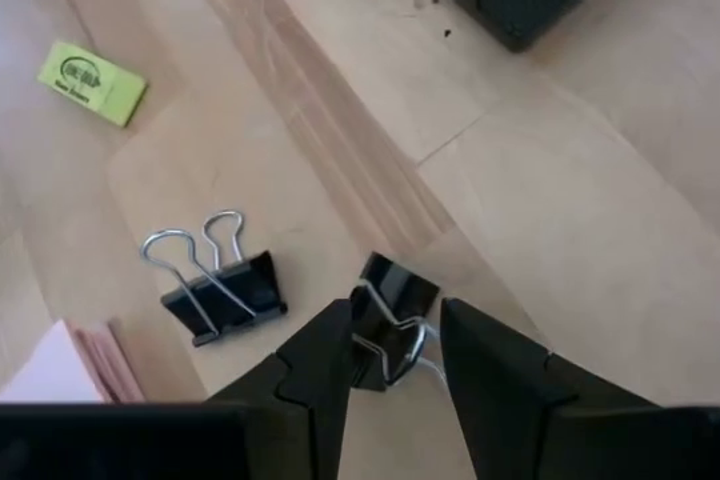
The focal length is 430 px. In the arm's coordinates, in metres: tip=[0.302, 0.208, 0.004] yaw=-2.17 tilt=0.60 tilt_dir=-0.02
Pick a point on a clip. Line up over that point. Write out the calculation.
Clip: pixel (388, 324)
Going straight down, the gripper lands at: (402, 313)
Error right in the picture ≈ -0.004 m
Error up in the picture ≈ -0.003 m
Picture right, in the arm's axes = (cos(yaw), sin(yaw)) = (cos(-2.17), sin(-2.17)) = (-0.564, -0.826)
Picture up, in the arm's axes = (-sin(yaw), cos(yaw)) = (0.826, -0.564)
Move = error right × picture right + error up × picture up = -0.004 × (-0.564, -0.826) + (-0.003) × (0.826, -0.564) = (0.000, 0.005) m
Target = tip + move = (0.302, 0.208) + (0.000, 0.005) = (0.302, 0.213) m
Length of the move = √(0.000² + 0.005²) = 0.005 m
Lined up to begin with (within 0.02 m)? 0.005 < 0.02, so yes
